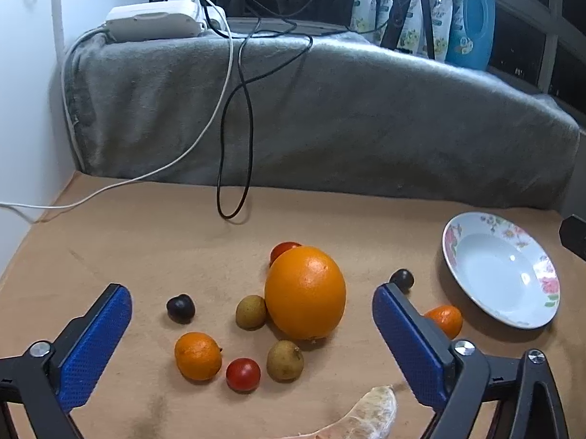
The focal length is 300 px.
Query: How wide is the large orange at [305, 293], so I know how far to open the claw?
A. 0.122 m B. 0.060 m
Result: B
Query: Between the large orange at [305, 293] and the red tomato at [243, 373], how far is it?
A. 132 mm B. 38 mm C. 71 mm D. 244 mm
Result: C
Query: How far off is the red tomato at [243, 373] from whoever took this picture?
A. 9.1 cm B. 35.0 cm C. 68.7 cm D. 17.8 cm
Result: D
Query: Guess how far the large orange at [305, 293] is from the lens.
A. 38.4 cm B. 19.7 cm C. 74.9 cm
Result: B
